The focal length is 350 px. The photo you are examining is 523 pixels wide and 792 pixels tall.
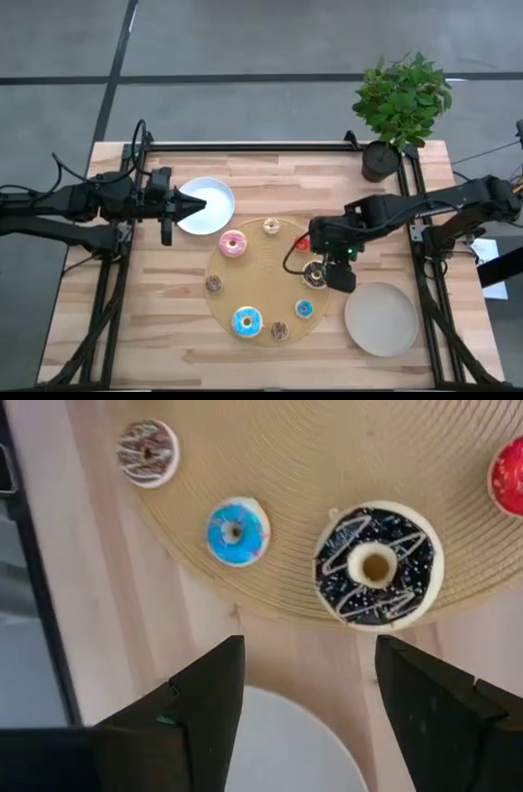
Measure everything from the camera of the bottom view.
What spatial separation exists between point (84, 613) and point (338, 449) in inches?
10.26

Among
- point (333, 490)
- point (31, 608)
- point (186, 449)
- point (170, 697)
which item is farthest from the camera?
point (31, 608)

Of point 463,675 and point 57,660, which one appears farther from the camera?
point 57,660

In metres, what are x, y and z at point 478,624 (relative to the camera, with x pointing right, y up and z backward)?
(0.145, -0.019, -0.226)

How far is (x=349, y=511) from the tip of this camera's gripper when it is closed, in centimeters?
13.5

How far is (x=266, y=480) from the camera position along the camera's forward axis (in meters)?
0.255

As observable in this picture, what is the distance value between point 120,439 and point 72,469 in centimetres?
7.3

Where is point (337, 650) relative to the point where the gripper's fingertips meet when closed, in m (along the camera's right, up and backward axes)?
(0.039, -0.022, -0.153)

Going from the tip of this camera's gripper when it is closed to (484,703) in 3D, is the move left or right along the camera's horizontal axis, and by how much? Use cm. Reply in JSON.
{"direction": "right", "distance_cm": 2.3}

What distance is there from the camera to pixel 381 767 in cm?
26.4

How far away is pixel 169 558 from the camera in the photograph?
0.967 ft

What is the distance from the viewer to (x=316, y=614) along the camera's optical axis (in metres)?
0.259

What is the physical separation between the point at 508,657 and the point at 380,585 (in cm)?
9.9

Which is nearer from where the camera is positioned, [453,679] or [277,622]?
[453,679]

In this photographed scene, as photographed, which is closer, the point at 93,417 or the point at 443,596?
the point at 443,596

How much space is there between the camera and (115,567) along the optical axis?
315mm

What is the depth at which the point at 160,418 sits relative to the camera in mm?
274

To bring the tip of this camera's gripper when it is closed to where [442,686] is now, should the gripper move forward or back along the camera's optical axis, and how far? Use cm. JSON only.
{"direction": "back", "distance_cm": 3.9}

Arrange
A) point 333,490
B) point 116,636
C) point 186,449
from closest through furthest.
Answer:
point 333,490, point 186,449, point 116,636

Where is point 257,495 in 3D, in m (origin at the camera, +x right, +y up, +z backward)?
(-0.002, 0.073, -0.259)

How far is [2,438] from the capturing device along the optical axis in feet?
1.068

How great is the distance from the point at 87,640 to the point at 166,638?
84 millimetres

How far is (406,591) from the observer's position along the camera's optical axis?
20.8cm

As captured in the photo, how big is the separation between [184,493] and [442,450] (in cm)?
18.3

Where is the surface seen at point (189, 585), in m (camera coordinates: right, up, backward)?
(-0.058, 0.008, -0.293)

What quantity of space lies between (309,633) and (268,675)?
50 mm

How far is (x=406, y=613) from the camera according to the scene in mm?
210
